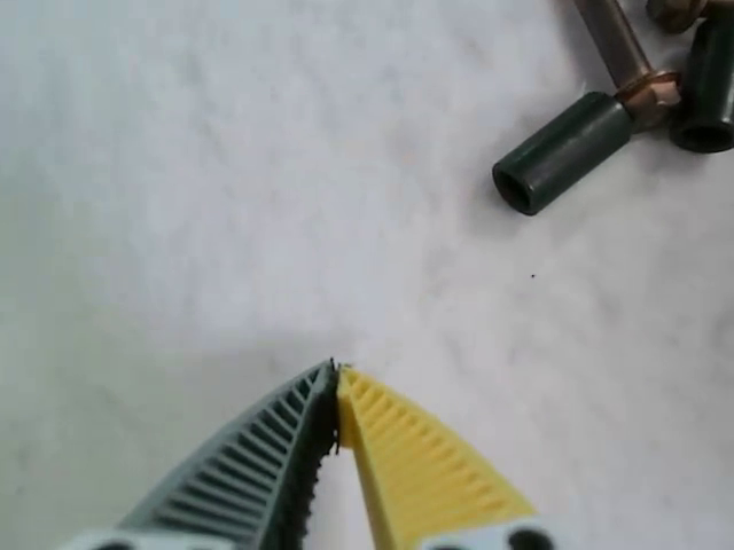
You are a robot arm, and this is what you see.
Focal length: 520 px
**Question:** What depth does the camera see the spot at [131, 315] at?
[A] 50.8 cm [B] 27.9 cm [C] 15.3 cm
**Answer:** C

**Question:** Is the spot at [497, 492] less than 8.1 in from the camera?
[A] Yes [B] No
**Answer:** A

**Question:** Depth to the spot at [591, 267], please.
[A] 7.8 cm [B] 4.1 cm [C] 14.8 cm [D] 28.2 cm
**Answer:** C

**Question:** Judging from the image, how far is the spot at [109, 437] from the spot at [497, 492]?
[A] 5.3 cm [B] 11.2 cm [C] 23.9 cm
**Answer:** B

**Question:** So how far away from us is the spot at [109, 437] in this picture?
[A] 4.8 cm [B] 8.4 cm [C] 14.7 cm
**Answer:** C

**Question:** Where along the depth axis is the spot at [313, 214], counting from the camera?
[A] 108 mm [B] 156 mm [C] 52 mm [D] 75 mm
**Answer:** B

